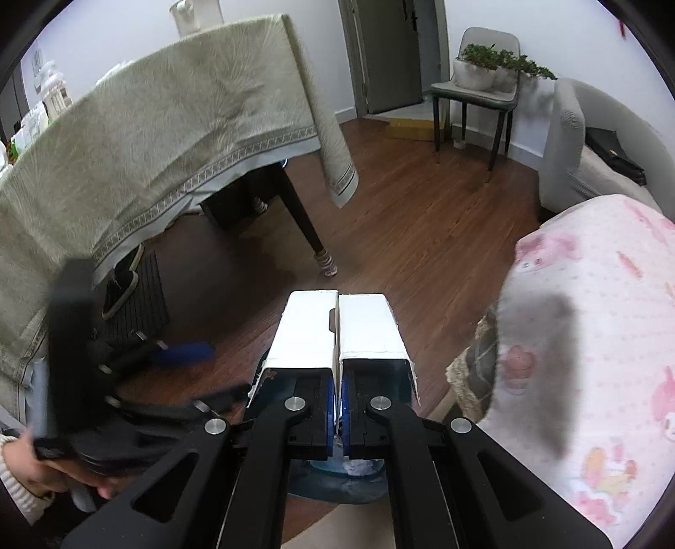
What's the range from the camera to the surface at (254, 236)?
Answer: 102.4cm.
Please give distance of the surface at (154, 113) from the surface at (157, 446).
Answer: 40.3cm.
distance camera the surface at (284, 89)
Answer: 33.6cm.
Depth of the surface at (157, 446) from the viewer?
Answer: 9.3cm.
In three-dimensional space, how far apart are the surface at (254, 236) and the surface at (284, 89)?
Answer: 74.4cm.
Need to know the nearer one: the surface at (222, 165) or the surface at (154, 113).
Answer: The surface at (154, 113).
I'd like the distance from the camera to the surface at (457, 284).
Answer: 72.7cm.
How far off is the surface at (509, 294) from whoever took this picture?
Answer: 15.2cm.
